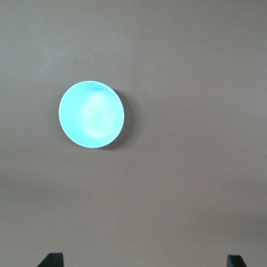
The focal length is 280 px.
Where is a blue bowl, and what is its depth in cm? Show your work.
Position in the image: (92, 113)
Edges: (91, 81), (91, 148)
Apparent size = 148 − 81 = 67 px
Real size ≈ 12.2 cm
Depth = focal length × real size ÷ apparent size = 280 × 12.2 ÷ 67 = 51.0 cm
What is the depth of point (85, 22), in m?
0.51
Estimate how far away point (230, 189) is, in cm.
55.6
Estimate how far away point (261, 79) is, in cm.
51.5
